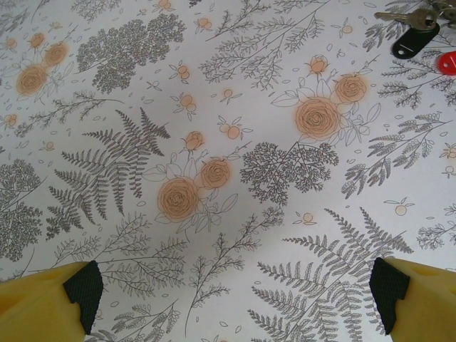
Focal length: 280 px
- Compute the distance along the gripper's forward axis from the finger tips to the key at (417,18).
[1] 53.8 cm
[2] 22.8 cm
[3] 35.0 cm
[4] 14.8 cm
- 2
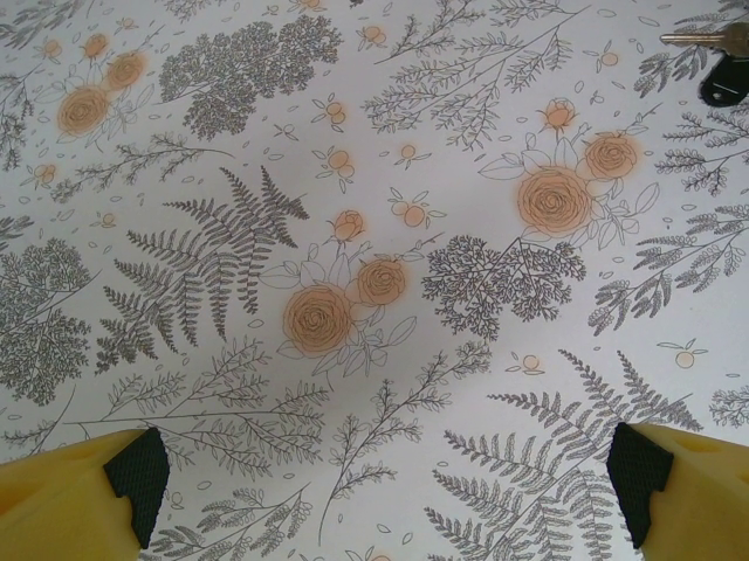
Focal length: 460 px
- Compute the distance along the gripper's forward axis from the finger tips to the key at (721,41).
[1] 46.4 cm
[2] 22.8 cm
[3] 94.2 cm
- 2
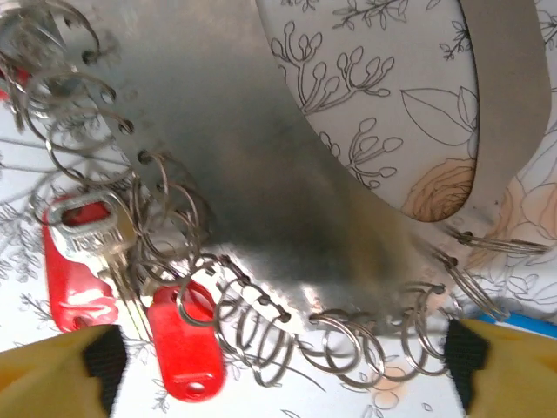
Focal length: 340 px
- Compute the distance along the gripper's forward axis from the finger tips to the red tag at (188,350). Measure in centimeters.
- 1.6 cm.
